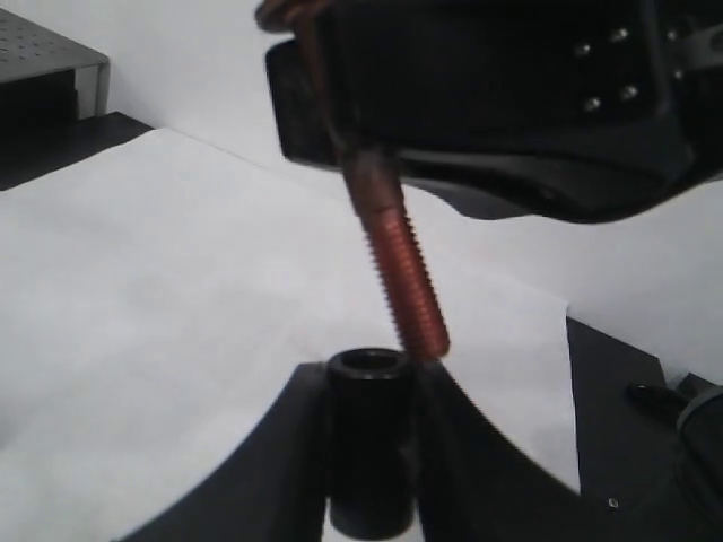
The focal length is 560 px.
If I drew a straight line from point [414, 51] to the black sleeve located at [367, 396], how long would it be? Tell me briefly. Around 6.6 centimetres.
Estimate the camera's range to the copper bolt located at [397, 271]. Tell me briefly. It's 11.3 centimetres away.
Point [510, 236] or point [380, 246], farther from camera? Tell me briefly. That would be point [510, 236].
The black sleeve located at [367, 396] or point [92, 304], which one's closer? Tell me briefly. Should be the black sleeve located at [367, 396].
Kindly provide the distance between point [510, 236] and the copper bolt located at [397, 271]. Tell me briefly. Roughly 50.0 centimetres.
